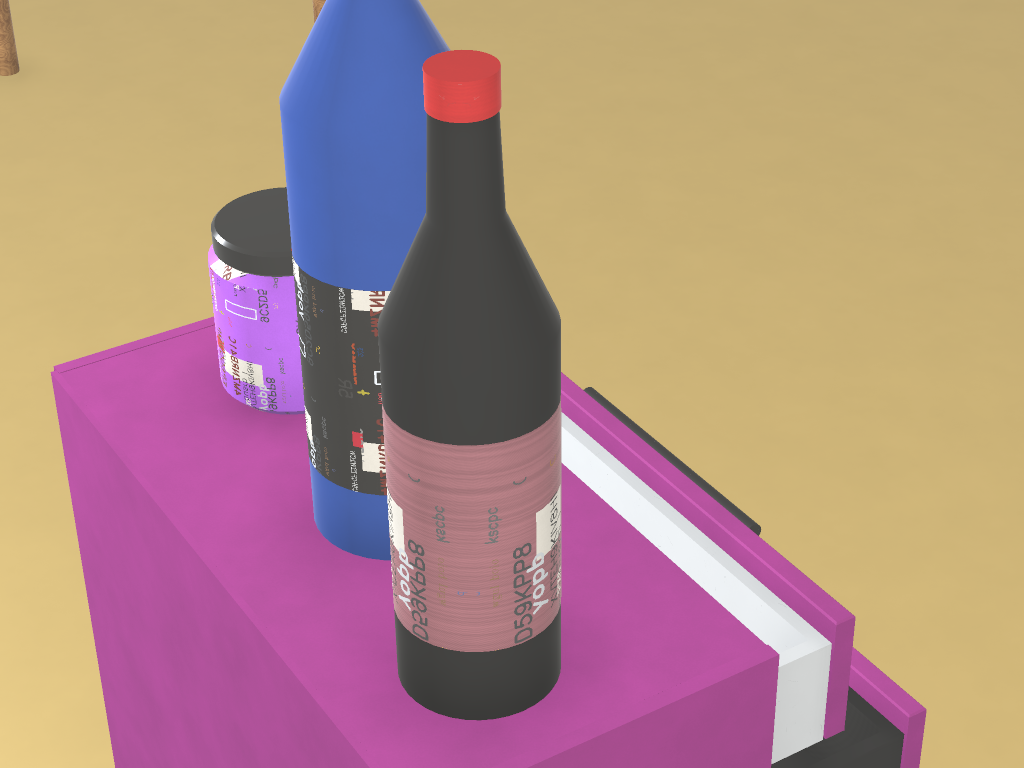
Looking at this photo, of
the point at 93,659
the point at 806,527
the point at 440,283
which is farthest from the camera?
the point at 806,527

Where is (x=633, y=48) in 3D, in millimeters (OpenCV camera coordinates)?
(143, -396, 2408)

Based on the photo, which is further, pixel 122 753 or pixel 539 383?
pixel 122 753

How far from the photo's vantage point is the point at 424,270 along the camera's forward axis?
32.01 inches

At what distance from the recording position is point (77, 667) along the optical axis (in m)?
1.49

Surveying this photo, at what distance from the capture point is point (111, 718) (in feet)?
4.25

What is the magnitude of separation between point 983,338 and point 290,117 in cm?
109.2

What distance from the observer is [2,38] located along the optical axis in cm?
234.3

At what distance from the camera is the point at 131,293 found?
1945 millimetres

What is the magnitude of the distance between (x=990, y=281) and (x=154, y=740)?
1035mm

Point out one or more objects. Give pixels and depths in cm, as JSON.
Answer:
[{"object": "bottle", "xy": [472, 424], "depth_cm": 82.7}]

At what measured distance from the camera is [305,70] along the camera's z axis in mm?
899

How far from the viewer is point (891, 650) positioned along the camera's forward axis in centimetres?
149.7

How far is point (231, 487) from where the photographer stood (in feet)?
3.50

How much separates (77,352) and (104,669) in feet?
2.09

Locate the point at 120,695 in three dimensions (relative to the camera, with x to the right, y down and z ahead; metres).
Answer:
(-0.241, 0.192, 1.256)

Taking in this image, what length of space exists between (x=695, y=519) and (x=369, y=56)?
325 millimetres

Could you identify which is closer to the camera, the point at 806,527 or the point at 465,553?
the point at 465,553
